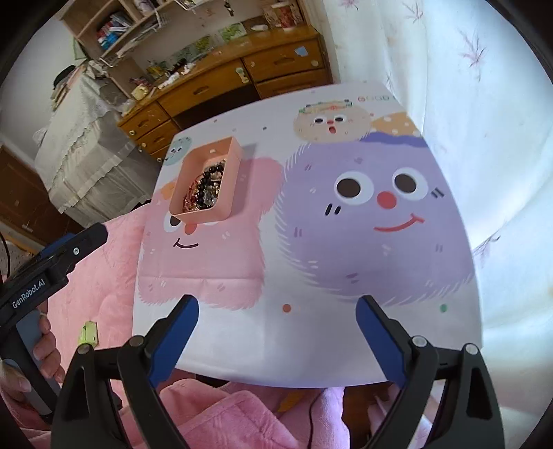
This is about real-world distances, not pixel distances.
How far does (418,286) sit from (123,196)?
1870mm

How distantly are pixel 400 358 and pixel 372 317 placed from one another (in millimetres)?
30

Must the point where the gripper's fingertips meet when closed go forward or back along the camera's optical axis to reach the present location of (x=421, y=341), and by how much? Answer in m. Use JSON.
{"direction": "back", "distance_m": 0.064}

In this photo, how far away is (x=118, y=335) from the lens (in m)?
0.54

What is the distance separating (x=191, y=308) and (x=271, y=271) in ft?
0.71

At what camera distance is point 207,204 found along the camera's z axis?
377 mm

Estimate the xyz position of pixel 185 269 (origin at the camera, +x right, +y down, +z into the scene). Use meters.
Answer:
(-0.174, 0.061, 0.371)

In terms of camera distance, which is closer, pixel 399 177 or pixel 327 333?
pixel 327 333

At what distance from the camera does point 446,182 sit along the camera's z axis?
0.887ft

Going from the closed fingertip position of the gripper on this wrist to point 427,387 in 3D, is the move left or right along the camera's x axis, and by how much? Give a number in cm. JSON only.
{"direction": "right", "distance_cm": 4.9}

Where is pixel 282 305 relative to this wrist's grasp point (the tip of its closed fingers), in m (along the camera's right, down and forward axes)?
(0.006, 0.060, 0.164)

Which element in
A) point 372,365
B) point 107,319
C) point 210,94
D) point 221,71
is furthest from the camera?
point 210,94

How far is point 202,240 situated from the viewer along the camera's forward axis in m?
0.38

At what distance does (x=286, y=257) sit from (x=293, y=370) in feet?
0.56

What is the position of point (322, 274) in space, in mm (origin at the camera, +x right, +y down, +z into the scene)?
(65, 51, 291)

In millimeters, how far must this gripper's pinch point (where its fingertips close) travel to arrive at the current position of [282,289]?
177

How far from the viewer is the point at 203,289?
1.127 ft

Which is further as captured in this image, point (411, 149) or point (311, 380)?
point (411, 149)

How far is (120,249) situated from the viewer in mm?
669

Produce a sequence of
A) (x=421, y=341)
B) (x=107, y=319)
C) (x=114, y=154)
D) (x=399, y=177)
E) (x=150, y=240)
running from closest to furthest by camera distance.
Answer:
(x=421, y=341)
(x=399, y=177)
(x=150, y=240)
(x=107, y=319)
(x=114, y=154)

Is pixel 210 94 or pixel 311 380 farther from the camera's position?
pixel 210 94

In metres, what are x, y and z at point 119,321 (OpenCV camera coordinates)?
(-0.566, 0.299, 0.557)

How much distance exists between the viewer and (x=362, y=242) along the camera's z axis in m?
0.29

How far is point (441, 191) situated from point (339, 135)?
0.726 ft

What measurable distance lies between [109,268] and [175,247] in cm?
55.3

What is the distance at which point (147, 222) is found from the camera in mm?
470

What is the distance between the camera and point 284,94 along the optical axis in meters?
0.49
